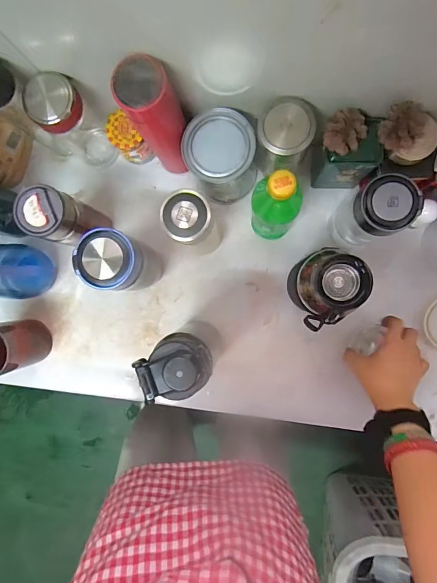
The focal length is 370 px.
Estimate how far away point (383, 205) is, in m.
0.468
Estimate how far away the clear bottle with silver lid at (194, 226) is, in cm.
52.4
